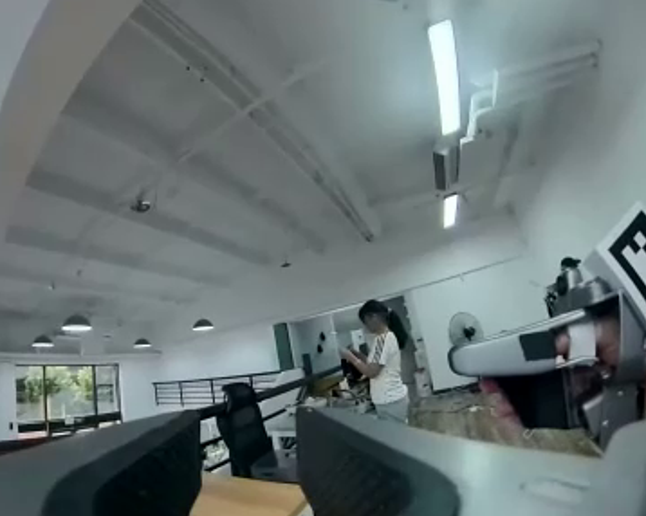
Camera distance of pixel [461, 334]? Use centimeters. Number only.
508.2

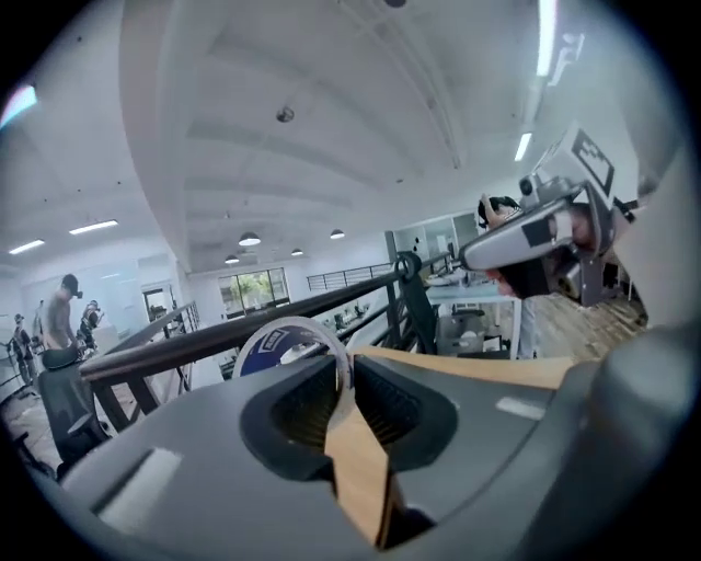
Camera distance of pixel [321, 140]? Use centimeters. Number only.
278.3

